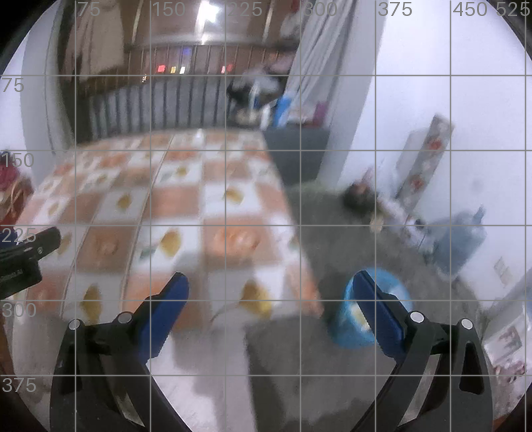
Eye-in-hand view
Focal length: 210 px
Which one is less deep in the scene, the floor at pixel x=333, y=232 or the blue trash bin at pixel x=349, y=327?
The blue trash bin
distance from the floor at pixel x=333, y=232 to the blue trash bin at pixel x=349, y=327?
597 mm
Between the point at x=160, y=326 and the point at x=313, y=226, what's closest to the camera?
The point at x=160, y=326
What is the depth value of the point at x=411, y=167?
1150 mm
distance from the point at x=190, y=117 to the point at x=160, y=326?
2455 mm
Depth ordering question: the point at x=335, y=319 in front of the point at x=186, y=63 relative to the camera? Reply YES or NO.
YES
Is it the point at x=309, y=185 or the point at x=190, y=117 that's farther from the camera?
The point at x=190, y=117
